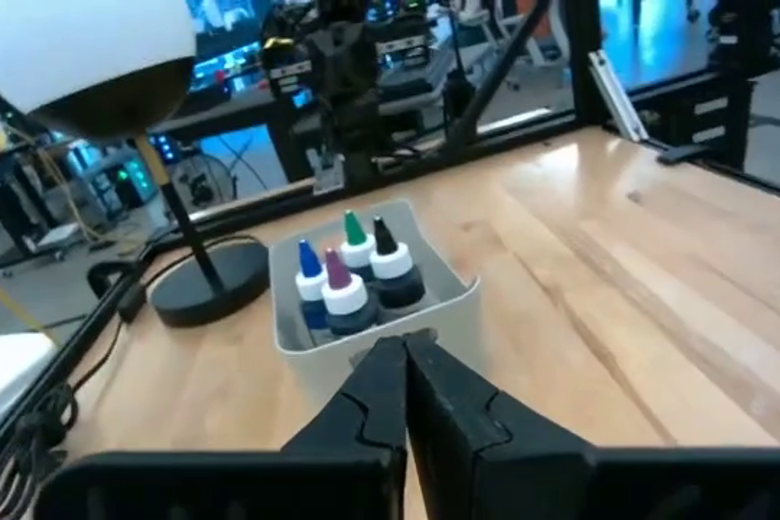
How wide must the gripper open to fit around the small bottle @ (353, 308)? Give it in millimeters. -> I'd put it at 27 millimeters.
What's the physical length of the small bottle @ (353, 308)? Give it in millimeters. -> About 56 millimeters, I think.
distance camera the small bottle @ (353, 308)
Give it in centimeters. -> About 29.8 centimeters.
